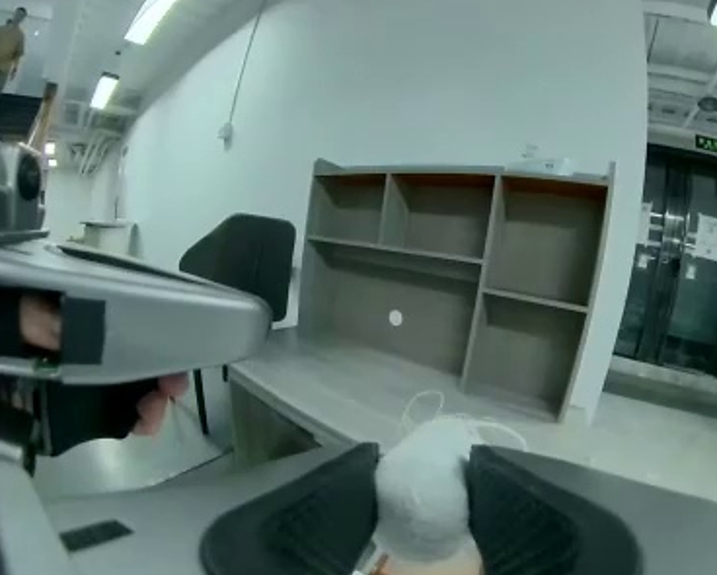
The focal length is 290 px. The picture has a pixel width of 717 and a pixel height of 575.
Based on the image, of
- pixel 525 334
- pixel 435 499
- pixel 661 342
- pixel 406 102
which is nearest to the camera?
pixel 435 499

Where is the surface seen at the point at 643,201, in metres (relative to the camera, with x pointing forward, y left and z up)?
(2.149, -2.959, 0.999)

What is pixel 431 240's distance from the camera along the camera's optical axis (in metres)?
0.859

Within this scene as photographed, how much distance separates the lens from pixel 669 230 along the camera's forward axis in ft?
6.485

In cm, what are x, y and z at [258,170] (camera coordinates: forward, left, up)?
(144.8, 51.4, 57.9)

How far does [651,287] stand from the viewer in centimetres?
213.3

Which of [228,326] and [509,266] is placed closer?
[228,326]

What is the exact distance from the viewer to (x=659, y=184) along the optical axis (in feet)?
6.609

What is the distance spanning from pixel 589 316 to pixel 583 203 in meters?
0.298

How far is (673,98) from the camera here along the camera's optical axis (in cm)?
135.6

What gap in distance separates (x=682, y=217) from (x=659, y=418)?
212.3cm

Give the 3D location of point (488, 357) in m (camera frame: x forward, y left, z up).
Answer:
(0.757, -0.361, -0.200)

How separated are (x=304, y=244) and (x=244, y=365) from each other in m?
0.454

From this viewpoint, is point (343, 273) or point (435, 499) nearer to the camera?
point (435, 499)

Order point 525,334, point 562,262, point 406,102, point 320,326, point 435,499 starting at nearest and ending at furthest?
point 435,499 → point 562,262 → point 525,334 → point 406,102 → point 320,326

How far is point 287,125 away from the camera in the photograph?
4.246 ft

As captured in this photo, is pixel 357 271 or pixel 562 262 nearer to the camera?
pixel 562 262

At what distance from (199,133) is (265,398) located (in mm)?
2059

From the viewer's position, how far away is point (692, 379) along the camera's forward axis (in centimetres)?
172.2

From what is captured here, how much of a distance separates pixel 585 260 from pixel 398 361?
1.991ft

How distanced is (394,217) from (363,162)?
0.296 meters

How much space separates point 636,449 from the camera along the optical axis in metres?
1.259

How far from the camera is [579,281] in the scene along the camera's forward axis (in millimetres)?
592
